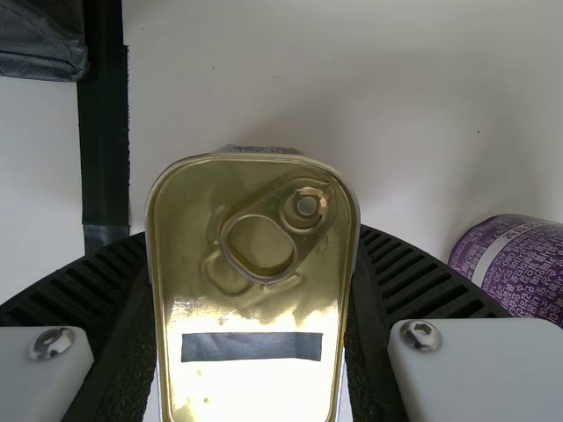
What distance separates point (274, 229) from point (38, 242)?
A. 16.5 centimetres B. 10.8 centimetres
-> B
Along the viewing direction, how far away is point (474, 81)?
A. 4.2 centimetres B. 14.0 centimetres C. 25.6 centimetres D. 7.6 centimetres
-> B
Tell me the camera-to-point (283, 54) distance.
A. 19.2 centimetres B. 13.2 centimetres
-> B
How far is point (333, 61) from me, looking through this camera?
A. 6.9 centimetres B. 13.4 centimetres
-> B
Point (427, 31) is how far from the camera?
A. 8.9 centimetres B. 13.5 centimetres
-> B
